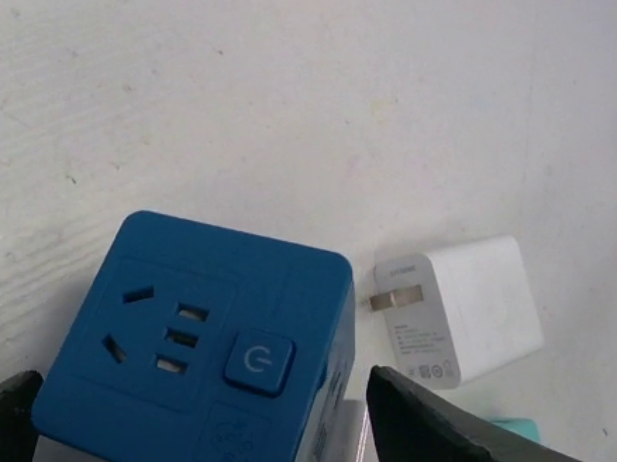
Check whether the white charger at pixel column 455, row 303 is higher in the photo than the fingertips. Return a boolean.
True
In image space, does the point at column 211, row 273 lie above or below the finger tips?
Above
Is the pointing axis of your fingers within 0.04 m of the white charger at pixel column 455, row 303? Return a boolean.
False
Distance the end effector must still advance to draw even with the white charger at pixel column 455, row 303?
About 5.2 cm
